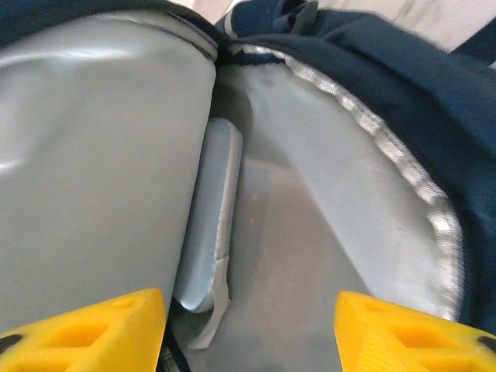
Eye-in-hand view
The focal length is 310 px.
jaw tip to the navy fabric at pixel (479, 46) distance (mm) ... 226
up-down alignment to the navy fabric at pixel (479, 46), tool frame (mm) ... 74 up
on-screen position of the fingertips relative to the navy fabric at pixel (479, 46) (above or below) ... below
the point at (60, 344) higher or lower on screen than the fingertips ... lower
